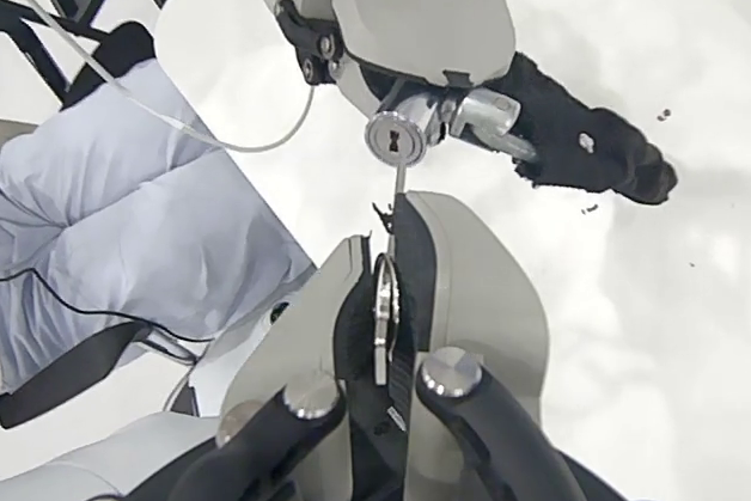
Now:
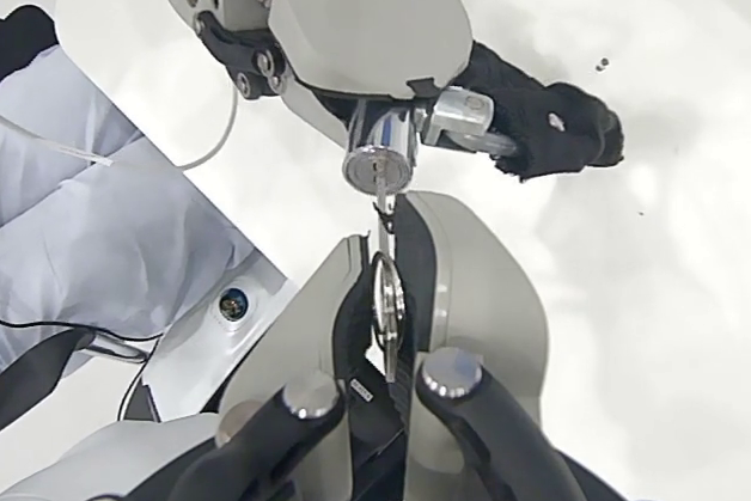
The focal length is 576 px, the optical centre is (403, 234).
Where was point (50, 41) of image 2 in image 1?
[148, 54]
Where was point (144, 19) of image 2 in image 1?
[239, 31]
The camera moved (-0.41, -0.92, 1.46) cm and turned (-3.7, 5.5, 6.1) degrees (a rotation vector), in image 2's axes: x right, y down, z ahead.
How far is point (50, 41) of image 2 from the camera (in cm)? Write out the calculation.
Match in image 1: (148, 54)
Lens distortion: small
Corrected for the turn = (148, 54) rotated by (3.7, -5.5, -6.1) degrees = (51, 35)
Disparity in y = 35 - 41 = -6 px, too small to triangulate
Estimated depth ~ 76.6 cm
